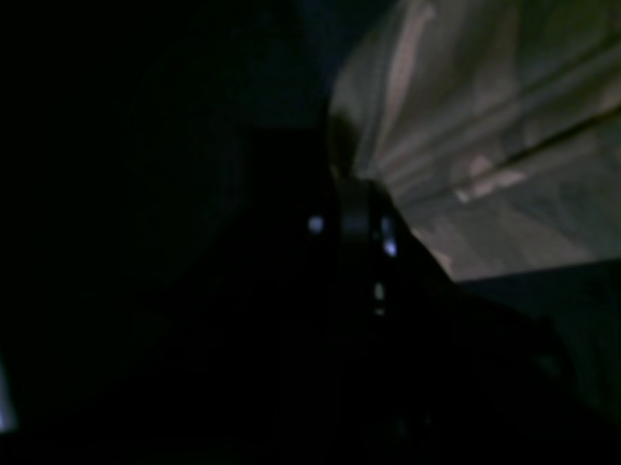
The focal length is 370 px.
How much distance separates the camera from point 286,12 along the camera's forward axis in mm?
155

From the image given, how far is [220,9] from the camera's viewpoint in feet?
0.538

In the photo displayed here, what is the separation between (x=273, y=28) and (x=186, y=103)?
0.051 meters

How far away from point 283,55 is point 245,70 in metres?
0.018

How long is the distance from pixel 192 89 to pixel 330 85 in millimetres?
64

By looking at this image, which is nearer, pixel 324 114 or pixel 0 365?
pixel 324 114

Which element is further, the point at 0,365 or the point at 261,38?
the point at 0,365

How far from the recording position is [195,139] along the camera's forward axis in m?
0.173

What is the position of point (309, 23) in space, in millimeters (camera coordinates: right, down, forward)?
(0, -85, 152)

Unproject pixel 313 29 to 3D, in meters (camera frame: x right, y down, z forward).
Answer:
(0.002, -0.083, 0.152)

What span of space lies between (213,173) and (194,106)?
3.1 centimetres

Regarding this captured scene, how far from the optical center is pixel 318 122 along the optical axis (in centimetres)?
15.3

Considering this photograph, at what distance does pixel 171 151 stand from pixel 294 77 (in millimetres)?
67

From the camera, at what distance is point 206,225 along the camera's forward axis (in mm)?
175

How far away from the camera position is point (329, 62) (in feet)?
0.492

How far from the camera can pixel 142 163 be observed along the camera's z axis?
0.184 meters

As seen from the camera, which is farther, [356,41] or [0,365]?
[0,365]

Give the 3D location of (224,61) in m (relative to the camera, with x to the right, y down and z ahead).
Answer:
(-0.037, -0.074, 0.166)

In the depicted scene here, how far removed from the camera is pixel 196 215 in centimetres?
17.6

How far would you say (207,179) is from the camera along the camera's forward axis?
0.567 ft

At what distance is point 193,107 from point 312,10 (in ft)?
0.217
